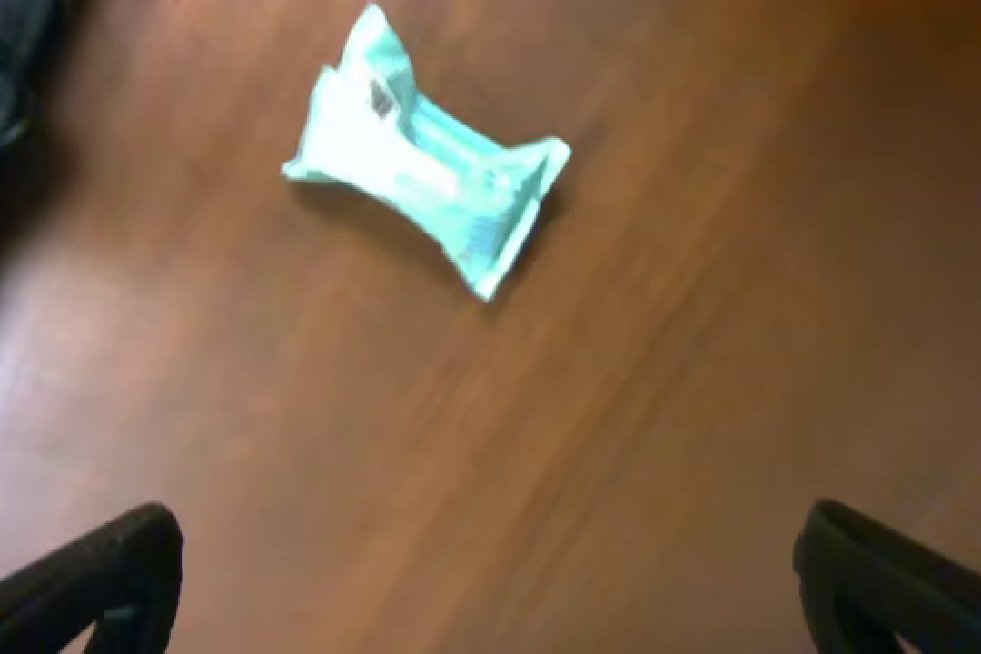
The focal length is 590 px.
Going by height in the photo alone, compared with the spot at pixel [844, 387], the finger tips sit lower.
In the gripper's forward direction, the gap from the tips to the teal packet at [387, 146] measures 0.187 metres.
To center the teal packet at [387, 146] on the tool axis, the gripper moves 0.052 metres left and 0.032 metres up.
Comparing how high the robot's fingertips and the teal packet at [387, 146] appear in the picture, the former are lower.
